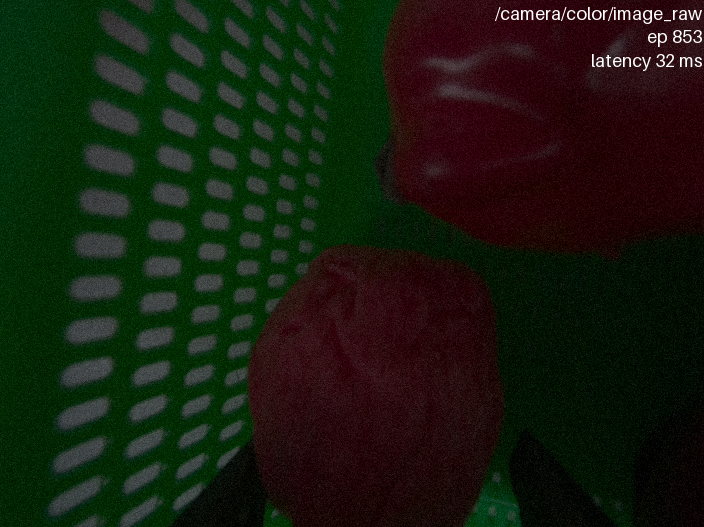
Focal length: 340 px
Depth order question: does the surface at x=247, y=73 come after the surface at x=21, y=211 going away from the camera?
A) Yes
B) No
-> A
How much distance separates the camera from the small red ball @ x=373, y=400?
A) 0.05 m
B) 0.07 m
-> B
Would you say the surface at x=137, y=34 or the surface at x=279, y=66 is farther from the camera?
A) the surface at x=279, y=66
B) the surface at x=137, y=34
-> A
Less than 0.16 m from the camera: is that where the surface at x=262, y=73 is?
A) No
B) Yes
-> B
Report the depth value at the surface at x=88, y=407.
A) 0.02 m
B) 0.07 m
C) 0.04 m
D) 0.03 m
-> B
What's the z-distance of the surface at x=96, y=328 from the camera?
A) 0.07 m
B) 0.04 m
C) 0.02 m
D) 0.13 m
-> A
